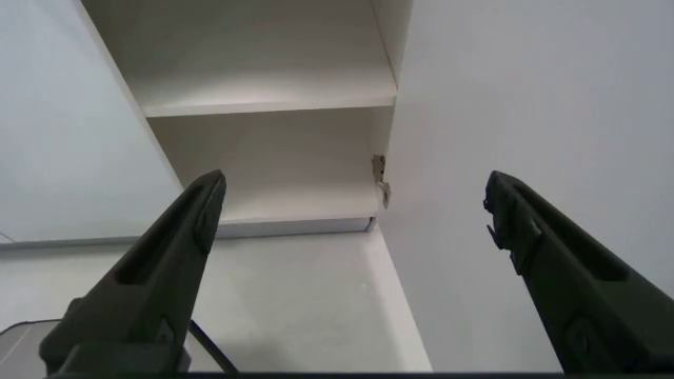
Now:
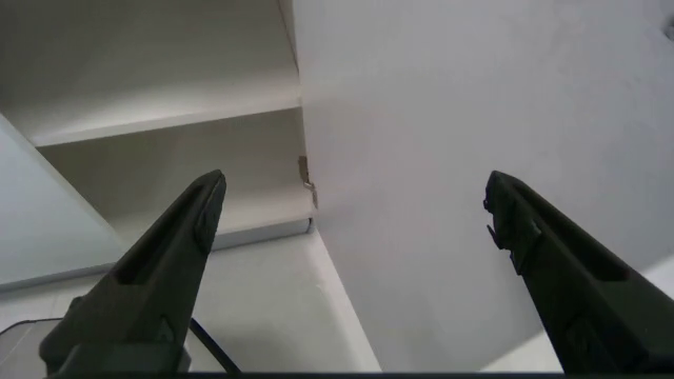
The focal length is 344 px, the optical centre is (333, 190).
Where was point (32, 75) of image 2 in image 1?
[145, 51]
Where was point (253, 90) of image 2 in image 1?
[347, 85]
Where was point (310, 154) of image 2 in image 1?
[390, 154]
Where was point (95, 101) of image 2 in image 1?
[199, 80]
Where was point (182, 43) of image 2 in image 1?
[279, 34]
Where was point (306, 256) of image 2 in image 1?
[362, 254]
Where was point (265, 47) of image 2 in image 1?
[359, 46]
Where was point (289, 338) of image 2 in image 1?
[338, 332]
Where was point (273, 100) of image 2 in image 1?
[365, 97]
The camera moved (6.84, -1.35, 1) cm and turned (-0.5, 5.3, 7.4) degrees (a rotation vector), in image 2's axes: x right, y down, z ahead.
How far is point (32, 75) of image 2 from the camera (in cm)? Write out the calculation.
Match in image 1: (145, 51)
Lens distortion: small
With the camera's turn undone = (145, 51) rotated by (0.5, -5.3, -7.4) degrees = (83, 68)
Shift in x = 83 − 32 = 51 px
Pixels from centre = 83 − 333 = -250 px
Depth = (focal length × move right − pixels from centre × move ahead) / shift = (344 × 6.84 − (-250) × 1) / 51 = (2352.96 − (-250)) / 51 = 2602.96 / 51 = 51.0 cm
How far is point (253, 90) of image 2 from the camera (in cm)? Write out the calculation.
Match in image 1: (347, 85)
Lens distortion: small
With the camera's turn undone = (347, 85) rotated by (0.5, -5.3, -7.4) degrees = (301, 83)
Shift in x = 301 − 253 = 48 px
Pixels from centre = 301 − 333 = -32 px
Depth = (focal length × move right − pixels from centre × move ahead) / shift = (344 × 6.84 − (-32) × 1) / 48 = (2352.96 − (-32)) / 48 = 2384.96 / 48 = 49.7 cm
